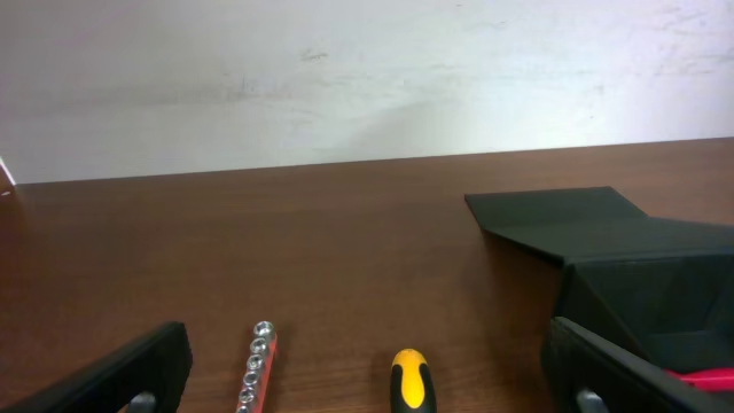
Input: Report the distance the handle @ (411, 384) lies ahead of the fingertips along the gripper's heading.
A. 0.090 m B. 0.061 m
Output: A
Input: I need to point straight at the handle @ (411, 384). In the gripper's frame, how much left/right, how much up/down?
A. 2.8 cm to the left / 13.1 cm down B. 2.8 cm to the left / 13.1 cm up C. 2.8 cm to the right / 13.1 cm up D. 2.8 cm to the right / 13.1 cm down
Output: D
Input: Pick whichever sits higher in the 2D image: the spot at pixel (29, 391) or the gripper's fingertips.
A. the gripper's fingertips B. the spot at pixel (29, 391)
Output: A
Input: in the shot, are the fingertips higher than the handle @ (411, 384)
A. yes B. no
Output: A
